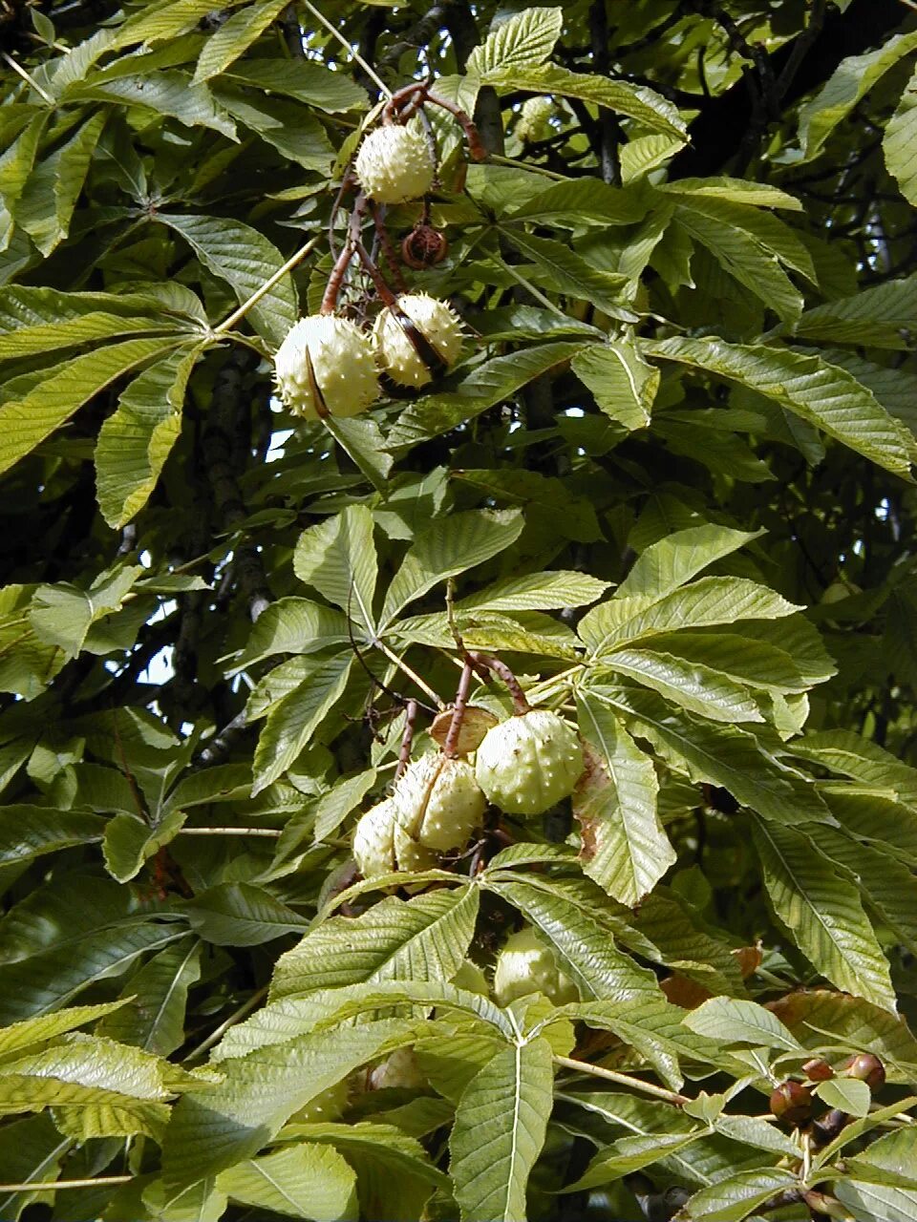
Can you estimate how wide the pale green fruit @ (327, 368) actually is? Reply in plain English.
Close to 5.7 centimeters.
Estimate the distance between the camera and the thin branch @ (624, 1081). Reply in plain English.
Depth: 95.5 centimeters.
I'd like to know the width of the spiny seed capsule @ (529, 763). Reply in plain English.
Around 5.2 centimeters, I'd say.
The spiny seed capsule @ (529, 763) is how far from the camera? Reply in plain English.
Roughly 99.0 centimeters from the viewpoint.
